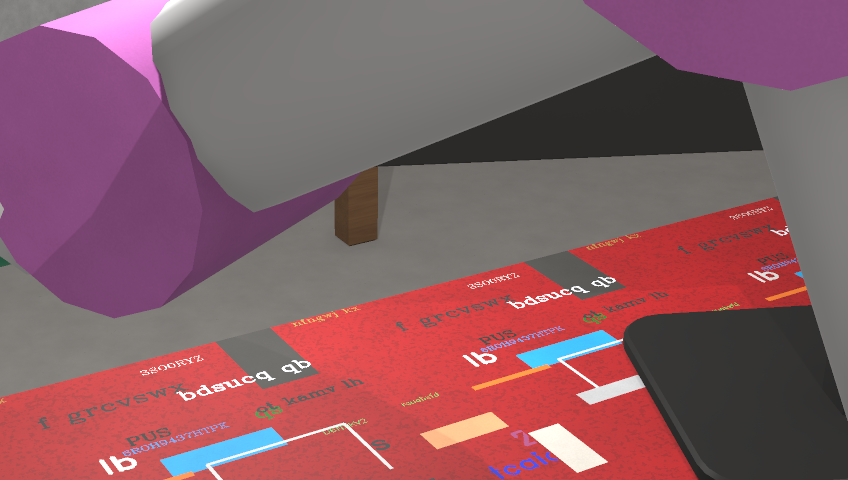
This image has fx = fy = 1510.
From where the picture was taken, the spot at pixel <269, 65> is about 434 mm away.
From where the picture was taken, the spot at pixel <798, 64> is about 289 mm away.
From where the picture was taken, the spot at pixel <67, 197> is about 516 mm away.
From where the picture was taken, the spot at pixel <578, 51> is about 367 mm away.
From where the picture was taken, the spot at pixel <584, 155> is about 678 mm away.
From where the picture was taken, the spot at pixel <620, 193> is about 2686 mm away.
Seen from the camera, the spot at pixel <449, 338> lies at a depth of 812 mm.
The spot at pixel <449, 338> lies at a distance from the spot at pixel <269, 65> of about 396 mm.
